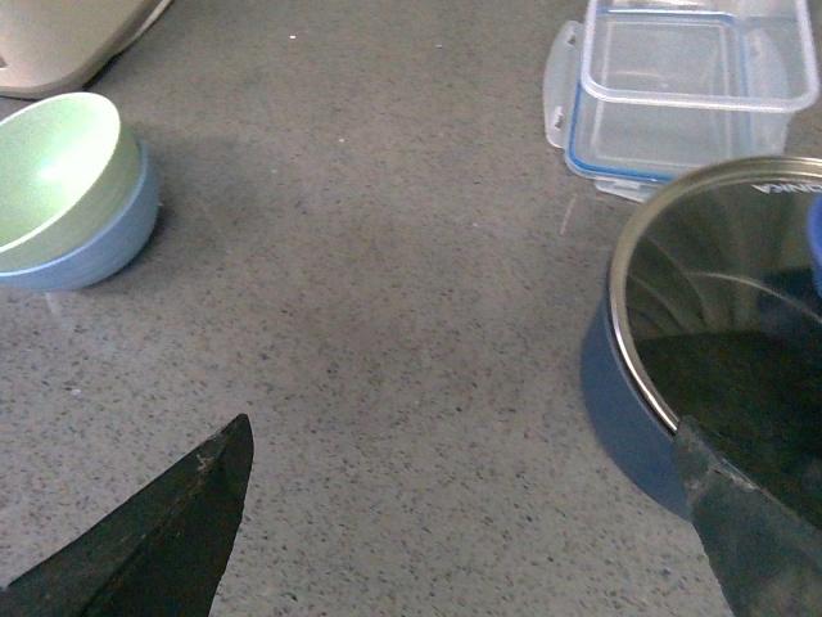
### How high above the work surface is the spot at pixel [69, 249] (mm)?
It's 60 millimeters up.

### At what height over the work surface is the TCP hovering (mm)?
I'd estimate 184 millimeters.

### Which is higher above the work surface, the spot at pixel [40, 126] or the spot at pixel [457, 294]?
It's the spot at pixel [40, 126].

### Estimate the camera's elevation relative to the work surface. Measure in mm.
It's 283 millimeters up.

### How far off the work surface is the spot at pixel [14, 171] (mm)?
It's 45 millimeters up.

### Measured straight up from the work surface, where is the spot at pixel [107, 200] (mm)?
It's 68 millimeters up.

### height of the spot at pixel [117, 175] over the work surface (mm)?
It's 73 millimeters up.

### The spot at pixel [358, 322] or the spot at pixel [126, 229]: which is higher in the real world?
The spot at pixel [126, 229] is higher.

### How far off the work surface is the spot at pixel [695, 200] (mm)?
It's 91 millimeters up.

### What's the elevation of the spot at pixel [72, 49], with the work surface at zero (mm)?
Its height is 38 millimeters.

